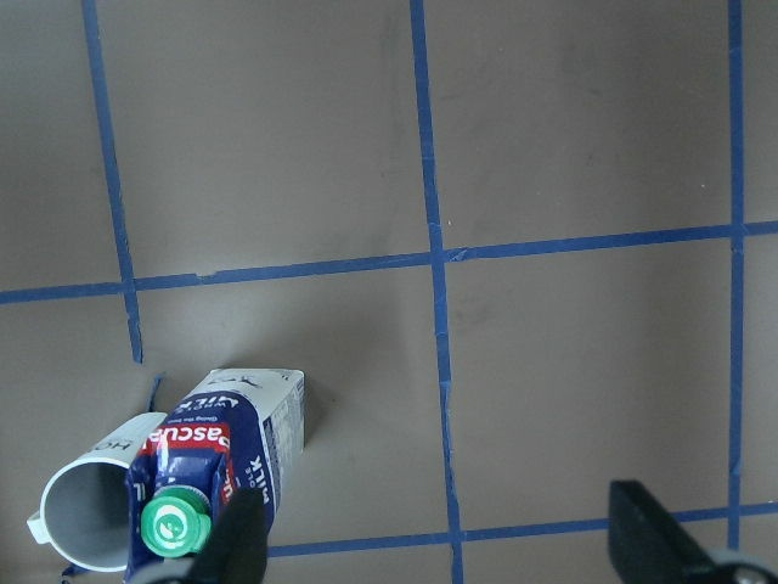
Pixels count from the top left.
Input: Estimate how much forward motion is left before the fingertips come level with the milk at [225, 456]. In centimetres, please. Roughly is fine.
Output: approx. 13 centimetres
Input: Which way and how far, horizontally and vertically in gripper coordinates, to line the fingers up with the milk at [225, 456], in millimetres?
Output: left: 97 millimetres; down: 41 millimetres
